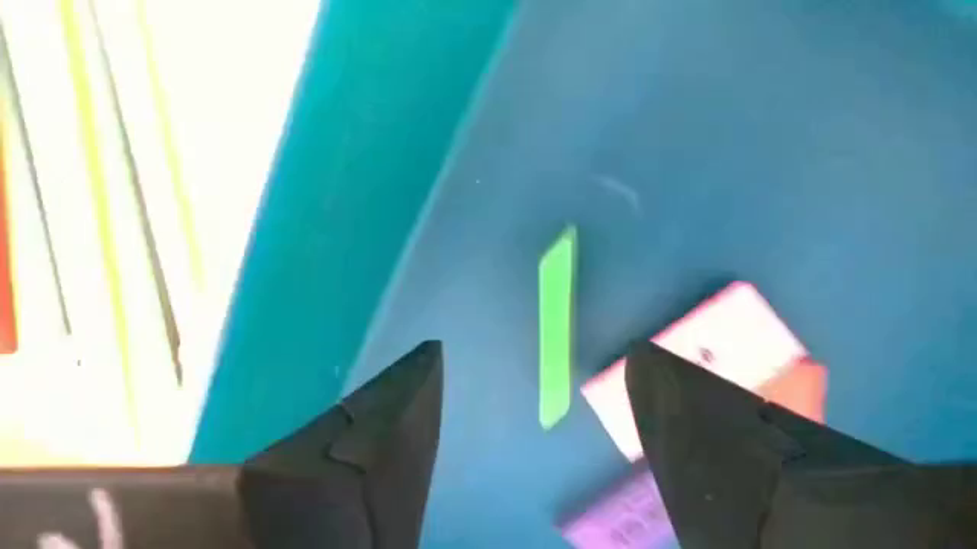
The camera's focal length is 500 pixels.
If the pink eraser at (715, 354) were slid sideways to the nearer side edge of the photo, which edge would it reach, right or left?
=> right
Nudge the green eraser at (557, 327) a little leftward in the picture: are the pink eraser at (715, 354) and the green eraser at (557, 327) then closer together or further apart?
=> further apart
